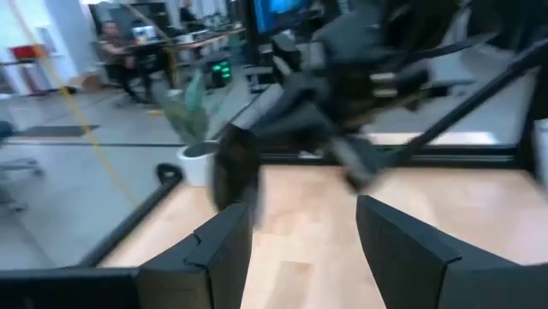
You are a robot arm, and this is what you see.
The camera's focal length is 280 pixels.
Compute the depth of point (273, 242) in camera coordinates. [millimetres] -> 462 mm
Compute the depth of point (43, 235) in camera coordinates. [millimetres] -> 1942 mm
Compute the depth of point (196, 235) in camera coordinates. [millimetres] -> 74 mm
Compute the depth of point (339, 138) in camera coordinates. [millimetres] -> 246 mm
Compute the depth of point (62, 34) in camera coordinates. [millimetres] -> 5033 mm
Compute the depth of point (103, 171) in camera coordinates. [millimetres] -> 2728 mm
